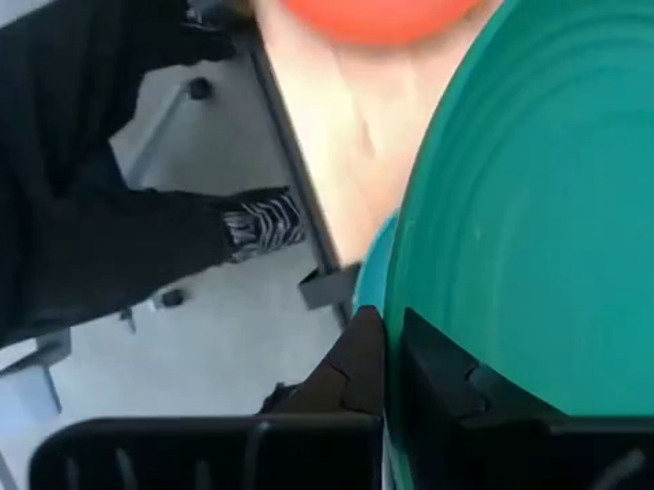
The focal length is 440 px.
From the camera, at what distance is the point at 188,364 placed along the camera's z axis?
4.671 feet

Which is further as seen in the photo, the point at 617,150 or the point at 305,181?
the point at 305,181

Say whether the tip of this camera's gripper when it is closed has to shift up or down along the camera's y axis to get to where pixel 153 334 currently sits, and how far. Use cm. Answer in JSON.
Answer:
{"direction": "down", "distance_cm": 26.3}

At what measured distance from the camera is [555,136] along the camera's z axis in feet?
0.414

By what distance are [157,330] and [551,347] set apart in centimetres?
144.0

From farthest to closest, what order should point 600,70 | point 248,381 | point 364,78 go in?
point 248,381, point 364,78, point 600,70

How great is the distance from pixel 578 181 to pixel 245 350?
131.1 centimetres

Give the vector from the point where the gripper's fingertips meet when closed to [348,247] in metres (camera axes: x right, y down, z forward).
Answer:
(0.001, -0.017, 0.259)

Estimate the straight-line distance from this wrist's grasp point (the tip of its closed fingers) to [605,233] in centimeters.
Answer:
7.9

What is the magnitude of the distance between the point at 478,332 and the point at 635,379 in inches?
2.58

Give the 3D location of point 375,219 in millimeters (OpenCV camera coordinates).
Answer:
(39, -20, 357)

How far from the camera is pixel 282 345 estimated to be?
51.83 inches

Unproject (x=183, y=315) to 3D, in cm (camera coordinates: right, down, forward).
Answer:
(-43.9, 21.5, 138.0)

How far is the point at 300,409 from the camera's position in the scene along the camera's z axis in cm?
5.9

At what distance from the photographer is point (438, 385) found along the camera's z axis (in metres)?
0.067

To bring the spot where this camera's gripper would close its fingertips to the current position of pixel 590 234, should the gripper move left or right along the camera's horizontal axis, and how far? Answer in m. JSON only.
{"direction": "right", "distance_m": 0.065}

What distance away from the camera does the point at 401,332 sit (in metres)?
0.088

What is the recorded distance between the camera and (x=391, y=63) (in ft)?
1.077

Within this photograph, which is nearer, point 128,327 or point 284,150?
point 284,150

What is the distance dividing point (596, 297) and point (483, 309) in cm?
4.3

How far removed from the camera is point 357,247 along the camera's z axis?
36.5 cm

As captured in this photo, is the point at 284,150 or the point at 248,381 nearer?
the point at 284,150

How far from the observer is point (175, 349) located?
4.659ft

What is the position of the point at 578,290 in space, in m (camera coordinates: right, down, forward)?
(0.079, 0.014, 0.133)

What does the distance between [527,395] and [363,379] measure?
24 millimetres

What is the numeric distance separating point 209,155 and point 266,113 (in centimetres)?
90.6

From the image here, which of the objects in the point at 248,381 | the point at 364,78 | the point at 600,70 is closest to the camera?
the point at 600,70
